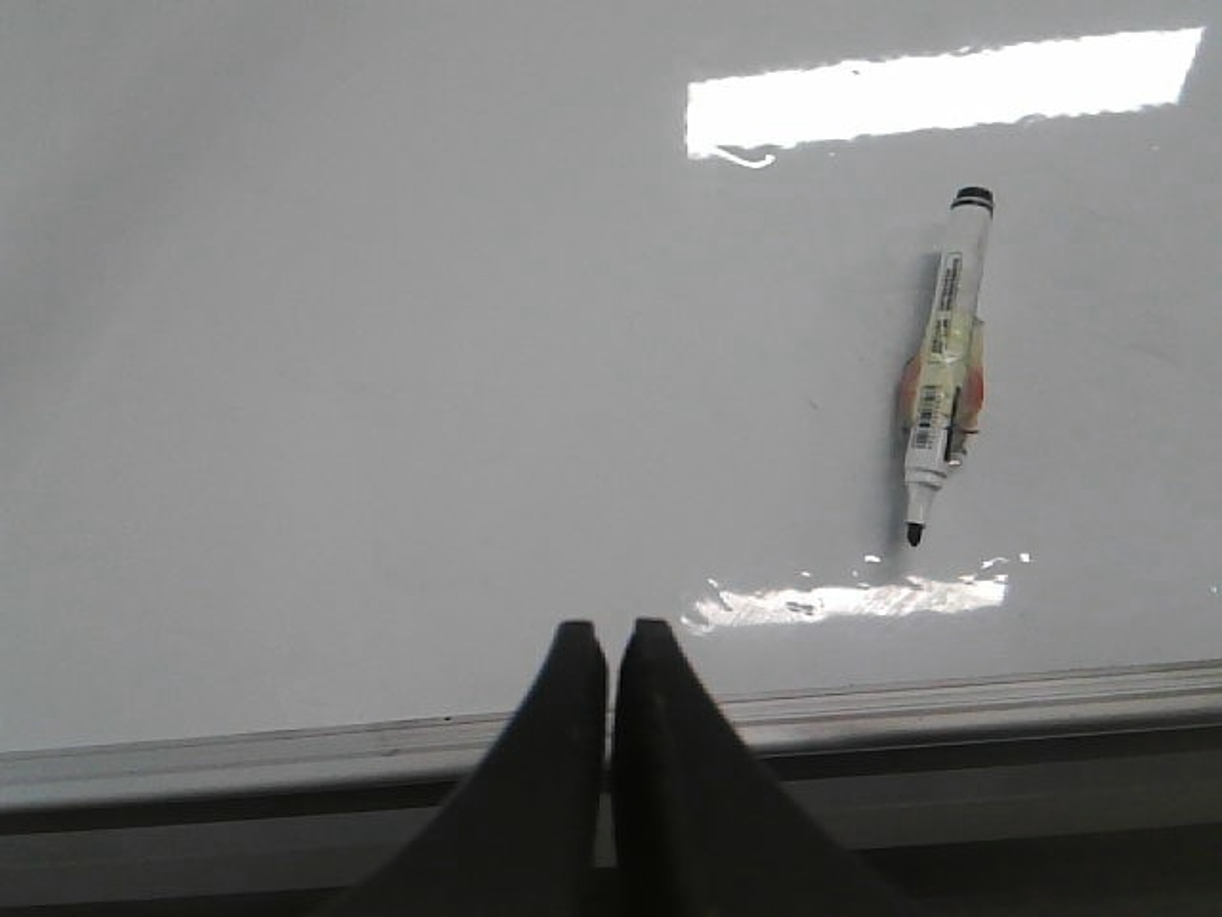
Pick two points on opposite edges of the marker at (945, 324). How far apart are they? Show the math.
Real size: about 11.0 cm
Edge pixels: (937, 491), (951, 204)
Size in pixels = sqrt((951 - 937)^2 + (491 - 204)^2) = 287 px
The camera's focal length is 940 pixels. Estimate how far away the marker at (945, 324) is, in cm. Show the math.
Depth = focal length * real size / size in pixels = 940 * 11.0 / 287 = 36.0 cm
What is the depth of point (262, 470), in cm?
35.9
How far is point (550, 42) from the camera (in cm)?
41.1
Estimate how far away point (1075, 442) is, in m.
0.352
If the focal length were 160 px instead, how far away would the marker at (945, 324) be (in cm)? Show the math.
Depth = focal length * real size / size in pixels = 160 * 11.0 / 287 = 6.1 cm
